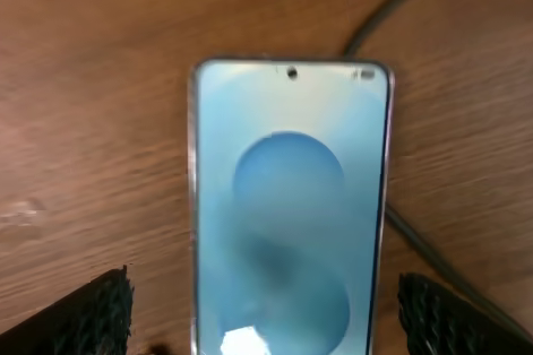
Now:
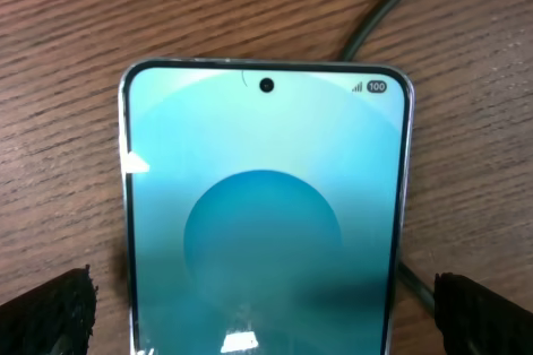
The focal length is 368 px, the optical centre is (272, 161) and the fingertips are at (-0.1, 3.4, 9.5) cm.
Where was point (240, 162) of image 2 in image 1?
[273, 125]
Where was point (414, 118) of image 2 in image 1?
[395, 97]
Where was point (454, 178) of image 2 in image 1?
[428, 142]
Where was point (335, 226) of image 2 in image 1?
[340, 173]
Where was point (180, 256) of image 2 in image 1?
[230, 194]
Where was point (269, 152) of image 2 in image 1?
[294, 119]
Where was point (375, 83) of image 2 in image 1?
[366, 72]
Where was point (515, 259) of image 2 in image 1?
[476, 207]
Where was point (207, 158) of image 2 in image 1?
[251, 122]
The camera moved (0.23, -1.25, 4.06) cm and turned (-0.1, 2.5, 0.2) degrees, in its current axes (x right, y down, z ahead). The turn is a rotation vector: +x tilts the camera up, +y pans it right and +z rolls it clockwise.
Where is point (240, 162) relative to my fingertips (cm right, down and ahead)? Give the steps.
In image 1: (273, 125)
Lens distortion: small
With the camera's turn undone = (273, 125) rotated by (0.1, -2.5, -0.2) degrees = (257, 124)
Shift in y = 124 - 162 = -38 px
Pixels from centre = 124 - 161 = -37 px
Depth = (focal length · move down - pixels from centre · move ahead) / shift = (368 · (-1.25) - (-37) · 4.06) / (-38) = (-460 - (-150.22)) / (-38) = -309.78 / (-38) = 8.2 cm
Right of the camera = (x - centre x) · depth / focal length = (240 - 272) · 8.2 / 368 = -0.7 cm
Down from the camera = (y - centre y) · depth / focal length = (162 - 161) · 8.2 / 368 = 0.0 cm
Offset = (right, down, depth) - fingertips = (-0.7, 0.0, 8.2) - (-0.1, 3.4, 9.5) = (-0.6, -3.4, -1.3) cm
Between the fingers? no
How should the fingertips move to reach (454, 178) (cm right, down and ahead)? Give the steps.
In image 1: (428, 142)
Lens distortion: small
With the camera's turn undone = (428, 142) rotated by (0.1, -2.5, -0.2) degrees = (409, 141)
Shift in x = 409 - 454 = -45 px
Pixels from centre = 409 - 272 = 137 px
Depth = (focal length · move right - pixels from centre · move ahead) / shift = (368 · 0.23 - 137 · 4.06) / (-45) = (84.64 - 556.22) / (-45) = -471.58 / (-45) = 10.5 cm
Right of the camera = (x - centre x) · depth / focal length = (454 - 272) · 10.5 / 368 = 5.2 cm
Down from the camera = (y - centre y) · depth / focal length = (178 - 161) · 10.5 / 368 = 0.5 cm
Offset = (right, down, depth) - fingertips = (5.2, 0.5, 10.5) - (-0.1, 3.4, 9.5) = (5.3, -2.9, 1.0) cm
Between the fingers? no
